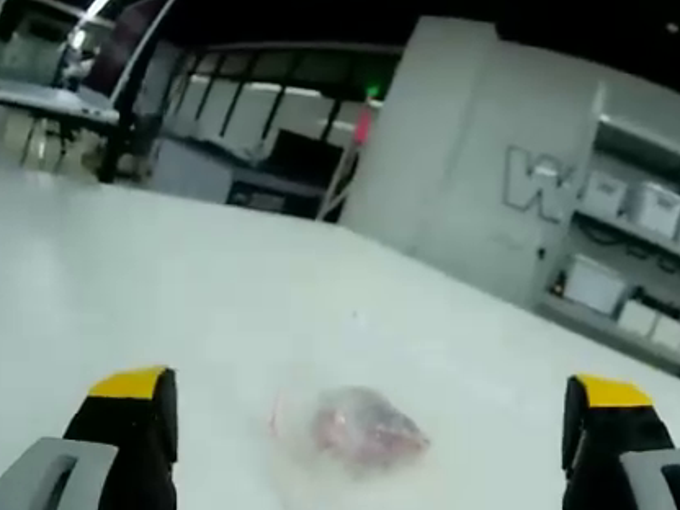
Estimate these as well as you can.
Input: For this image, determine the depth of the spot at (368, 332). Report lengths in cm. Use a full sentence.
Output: In this image, the depth of the spot at (368, 332) is roughly 41.6 cm.
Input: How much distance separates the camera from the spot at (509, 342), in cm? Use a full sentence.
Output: The spot at (509, 342) appears at a camera distance of 54.4 cm.
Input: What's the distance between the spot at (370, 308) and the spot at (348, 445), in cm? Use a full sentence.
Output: Measured point to point, the spot at (370, 308) and the spot at (348, 445) are 30.0 cm apart.
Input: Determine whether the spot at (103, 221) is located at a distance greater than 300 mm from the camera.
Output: yes
